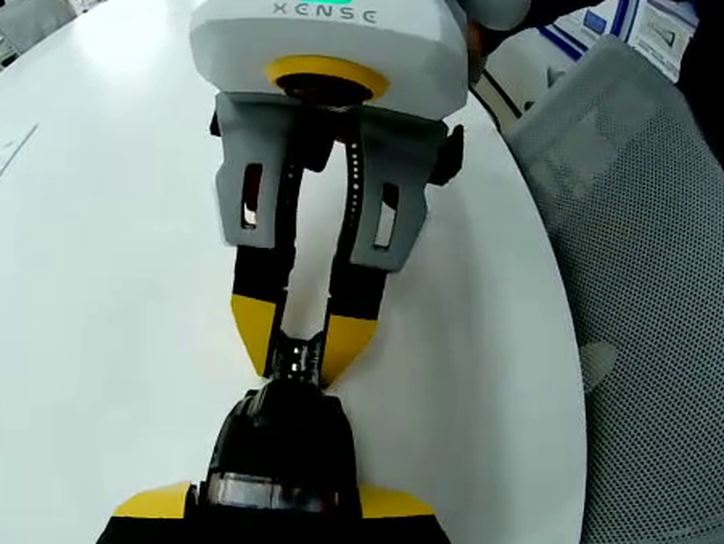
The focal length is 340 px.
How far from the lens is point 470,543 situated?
0.136 metres

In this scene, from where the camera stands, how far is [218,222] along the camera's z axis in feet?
0.707

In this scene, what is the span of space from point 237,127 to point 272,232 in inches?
1.86

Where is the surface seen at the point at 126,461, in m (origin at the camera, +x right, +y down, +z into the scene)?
(-0.119, 0.097, 0.126)

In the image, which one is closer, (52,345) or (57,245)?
(52,345)

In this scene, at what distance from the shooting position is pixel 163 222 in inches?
8.24

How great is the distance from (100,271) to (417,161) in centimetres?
20.6

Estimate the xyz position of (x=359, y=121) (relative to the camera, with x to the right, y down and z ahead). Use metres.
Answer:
(0.001, -0.059, 0.126)

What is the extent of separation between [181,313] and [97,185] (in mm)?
163

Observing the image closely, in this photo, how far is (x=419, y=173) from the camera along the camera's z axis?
0.431 feet

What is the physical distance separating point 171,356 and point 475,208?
9.53 inches

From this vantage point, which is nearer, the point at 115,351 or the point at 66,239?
the point at 115,351

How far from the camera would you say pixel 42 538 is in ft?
0.266

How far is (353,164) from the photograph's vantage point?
138 millimetres

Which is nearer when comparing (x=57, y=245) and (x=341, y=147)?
(x=57, y=245)

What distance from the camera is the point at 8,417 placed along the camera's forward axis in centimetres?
11.3

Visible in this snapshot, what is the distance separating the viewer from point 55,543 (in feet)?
0.273

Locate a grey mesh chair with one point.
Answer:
(663, 316)
